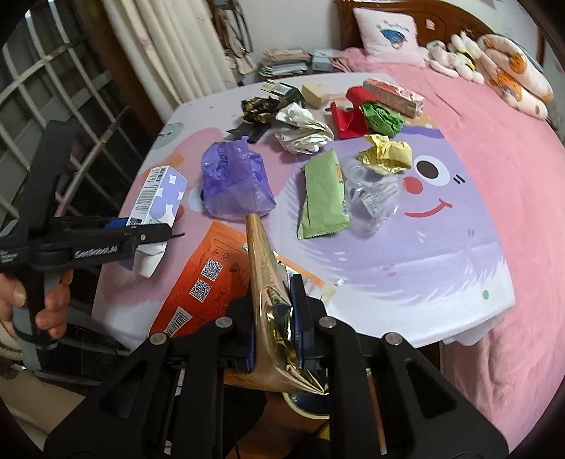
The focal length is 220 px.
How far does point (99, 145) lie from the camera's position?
0.52 meters

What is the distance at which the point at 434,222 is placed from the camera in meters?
0.23

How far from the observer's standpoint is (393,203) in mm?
254

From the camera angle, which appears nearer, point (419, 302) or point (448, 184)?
point (419, 302)

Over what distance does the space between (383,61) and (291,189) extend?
113.9cm

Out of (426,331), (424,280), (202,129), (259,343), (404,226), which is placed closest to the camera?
(259,343)

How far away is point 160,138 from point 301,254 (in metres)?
0.51

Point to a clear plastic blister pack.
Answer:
(371, 198)

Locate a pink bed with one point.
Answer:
(512,177)

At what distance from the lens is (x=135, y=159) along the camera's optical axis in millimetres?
712

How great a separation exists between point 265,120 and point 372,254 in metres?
0.31

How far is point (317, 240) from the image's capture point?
0.26 metres

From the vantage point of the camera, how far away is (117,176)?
0.62 meters

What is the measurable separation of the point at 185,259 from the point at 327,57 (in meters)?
1.29

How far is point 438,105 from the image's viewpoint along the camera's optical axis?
23.01 inches

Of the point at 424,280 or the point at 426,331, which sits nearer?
the point at 426,331

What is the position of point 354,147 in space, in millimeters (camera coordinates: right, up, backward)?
(126, 125, -329)

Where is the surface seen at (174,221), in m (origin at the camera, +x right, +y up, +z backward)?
(-0.167, 0.003, -0.323)

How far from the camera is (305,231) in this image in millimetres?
259
